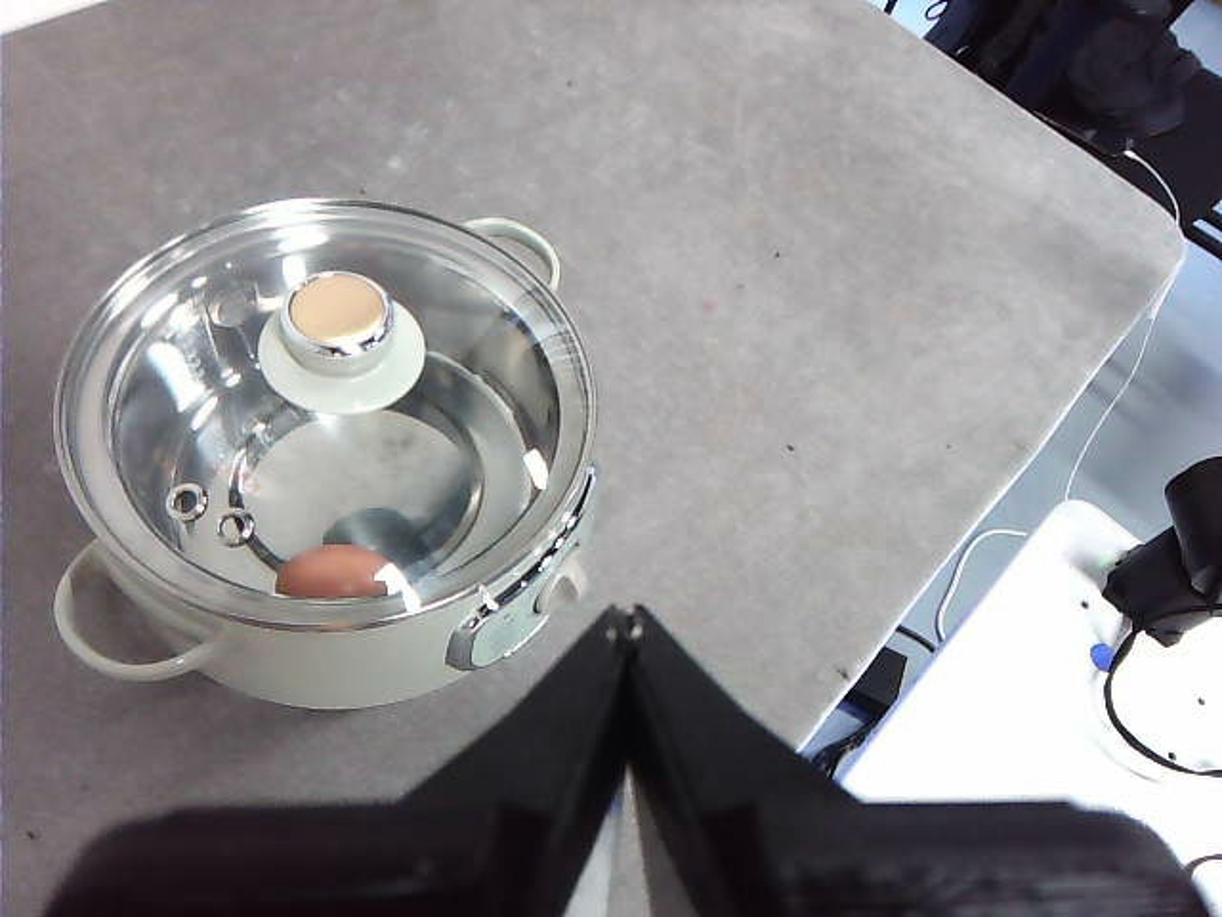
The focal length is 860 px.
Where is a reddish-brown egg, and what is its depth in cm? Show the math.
Position in the image: (335, 570)
Opposite edges: (277, 572), (377, 572)
Size in the image = 377 - 277 = 100 px
Actual size ≈ 4.7 cm
Depth = focal length × actual size / size in the image = 860 × 4.7 / 100 = 40.4 cm
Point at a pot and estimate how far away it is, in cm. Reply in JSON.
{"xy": [316, 461], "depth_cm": 52.2}
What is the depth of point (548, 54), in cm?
77.9
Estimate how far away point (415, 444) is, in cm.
54.2
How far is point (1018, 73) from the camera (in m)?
1.504
